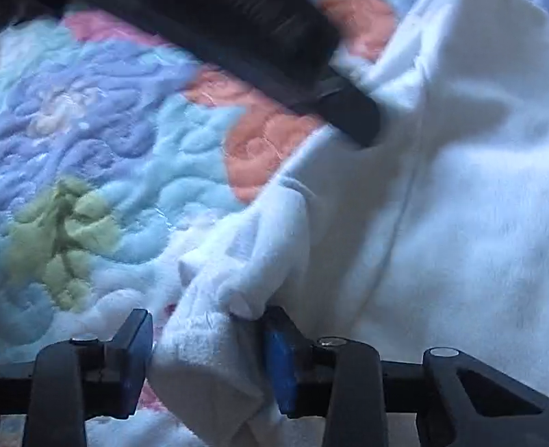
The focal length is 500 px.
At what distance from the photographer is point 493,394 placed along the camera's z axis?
0.259 ft

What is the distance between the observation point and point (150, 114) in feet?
0.931

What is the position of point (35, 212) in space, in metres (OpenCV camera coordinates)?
(-0.126, -0.005, 0.252)

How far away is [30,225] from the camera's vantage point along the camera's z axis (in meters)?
0.248

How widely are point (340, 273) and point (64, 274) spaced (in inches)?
5.36

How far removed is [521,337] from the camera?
0.139 m

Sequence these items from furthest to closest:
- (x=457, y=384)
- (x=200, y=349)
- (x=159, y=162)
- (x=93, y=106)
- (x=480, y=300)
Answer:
(x=93, y=106), (x=159, y=162), (x=480, y=300), (x=200, y=349), (x=457, y=384)

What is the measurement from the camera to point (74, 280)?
0.737ft

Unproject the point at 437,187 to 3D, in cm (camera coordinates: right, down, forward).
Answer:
(5.9, -1.2, 17.7)

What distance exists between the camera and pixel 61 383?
7.5 centimetres

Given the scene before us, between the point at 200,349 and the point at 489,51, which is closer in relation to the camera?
the point at 200,349

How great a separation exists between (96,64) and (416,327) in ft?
0.906

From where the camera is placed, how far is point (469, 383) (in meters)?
0.083

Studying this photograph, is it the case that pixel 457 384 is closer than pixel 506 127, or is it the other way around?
pixel 457 384

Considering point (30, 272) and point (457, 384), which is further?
point (30, 272)

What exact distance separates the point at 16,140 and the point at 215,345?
23.8 cm

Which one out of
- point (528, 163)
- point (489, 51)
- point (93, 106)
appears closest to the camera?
point (528, 163)

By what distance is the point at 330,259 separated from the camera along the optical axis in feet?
0.540

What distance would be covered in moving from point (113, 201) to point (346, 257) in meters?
0.134

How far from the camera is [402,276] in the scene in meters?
0.163

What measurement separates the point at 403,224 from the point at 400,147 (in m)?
0.031

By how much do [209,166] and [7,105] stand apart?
0.170 m

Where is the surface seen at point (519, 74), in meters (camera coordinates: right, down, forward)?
(0.120, -0.069, 0.219)
